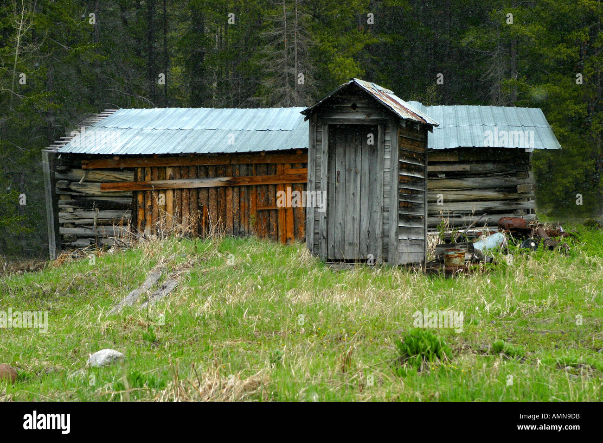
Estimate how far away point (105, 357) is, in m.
9.81
